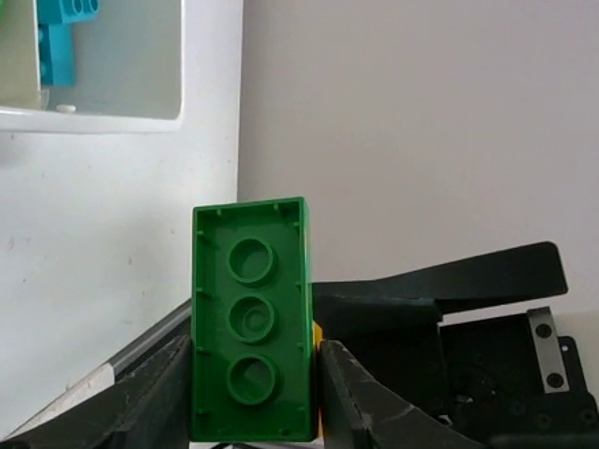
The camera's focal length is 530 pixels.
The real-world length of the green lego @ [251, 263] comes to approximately 6.4 cm.
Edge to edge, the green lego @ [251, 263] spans 3.2 cm.
